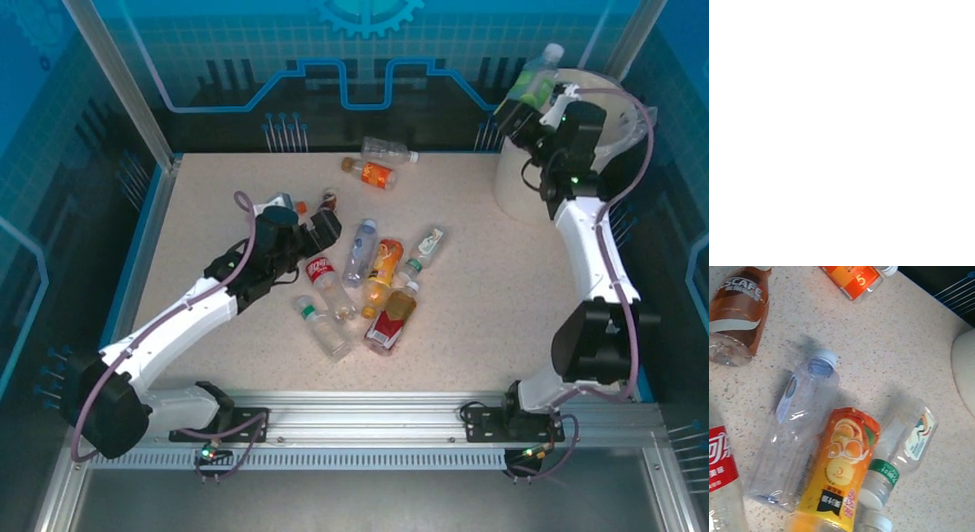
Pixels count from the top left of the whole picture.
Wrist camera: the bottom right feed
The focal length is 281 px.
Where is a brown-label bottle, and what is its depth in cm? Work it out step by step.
Pixel: (738, 306)
Endpoints: (714, 296), (767, 313)
Size in pixels = √((767 − 714)² + (313 − 296)²) = 56 px
True size ≈ 5.3 cm
Distance from the camera = focal length × true size ÷ size in pixels = 281 × 5.3 ÷ 56 = 26.6 cm
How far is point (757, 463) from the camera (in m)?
0.28
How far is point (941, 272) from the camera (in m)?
0.60
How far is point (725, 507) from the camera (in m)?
0.21
